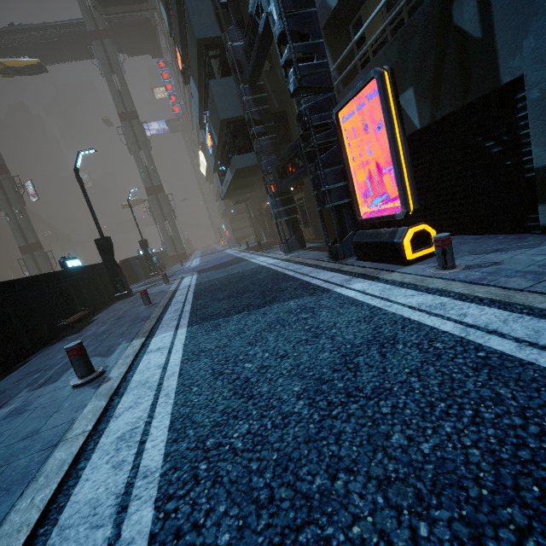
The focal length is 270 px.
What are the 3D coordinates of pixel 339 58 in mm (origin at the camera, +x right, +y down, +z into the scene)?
(1915, -6134, 7805)

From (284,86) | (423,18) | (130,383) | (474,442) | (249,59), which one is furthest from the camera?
(284,86)

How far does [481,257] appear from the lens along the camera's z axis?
14.2 feet

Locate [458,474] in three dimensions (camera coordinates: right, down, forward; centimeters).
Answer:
(96, 104, 141)

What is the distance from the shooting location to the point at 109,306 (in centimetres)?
1196

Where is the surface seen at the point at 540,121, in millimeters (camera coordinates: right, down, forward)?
(4022, -2277, 4105)

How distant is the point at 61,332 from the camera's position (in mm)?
8500

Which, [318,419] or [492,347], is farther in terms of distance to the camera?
[492,347]

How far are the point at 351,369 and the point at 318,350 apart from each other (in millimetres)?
574

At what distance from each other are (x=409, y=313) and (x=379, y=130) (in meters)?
5.94

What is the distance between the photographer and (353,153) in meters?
6.18

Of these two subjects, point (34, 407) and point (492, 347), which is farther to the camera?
point (34, 407)

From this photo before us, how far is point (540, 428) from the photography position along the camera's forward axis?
1.52 metres

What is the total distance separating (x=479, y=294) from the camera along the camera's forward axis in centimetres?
320

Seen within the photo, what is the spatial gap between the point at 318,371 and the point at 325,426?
2.31ft

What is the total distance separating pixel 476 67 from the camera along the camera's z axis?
4.67 m

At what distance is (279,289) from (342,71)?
7.27 meters

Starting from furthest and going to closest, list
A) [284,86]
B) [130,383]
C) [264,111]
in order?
[284,86]
[264,111]
[130,383]

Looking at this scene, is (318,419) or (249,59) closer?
(318,419)

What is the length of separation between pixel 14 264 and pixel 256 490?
105m

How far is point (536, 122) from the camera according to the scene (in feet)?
13.6

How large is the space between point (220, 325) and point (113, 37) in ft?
153

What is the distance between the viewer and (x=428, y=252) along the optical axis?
5008 millimetres
